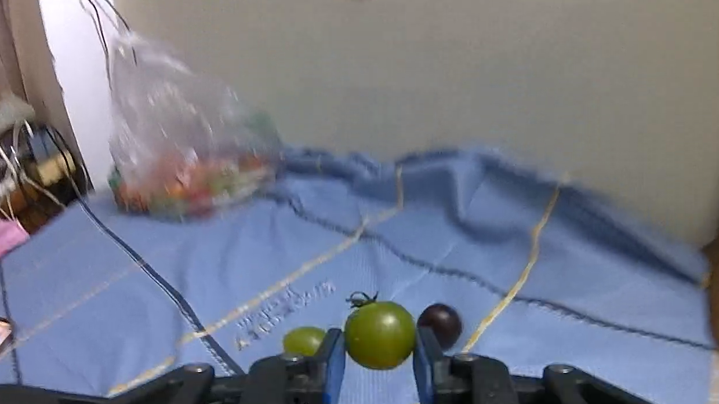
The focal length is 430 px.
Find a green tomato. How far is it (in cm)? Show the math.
Position in the image: (379, 328)
Edges: (376, 368), (383, 301)
Apparent span = sqrt((383 - 376)^2 + (368 - 301)^2) = 67 px
Physical span ≈ 2.3 cm
Distance from the camera = focal length * physical span / apparent span = 430 * 2.3 / 67 = 14.8 cm
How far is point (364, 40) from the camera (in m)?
0.407
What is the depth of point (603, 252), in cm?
31.0
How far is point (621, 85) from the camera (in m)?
0.289
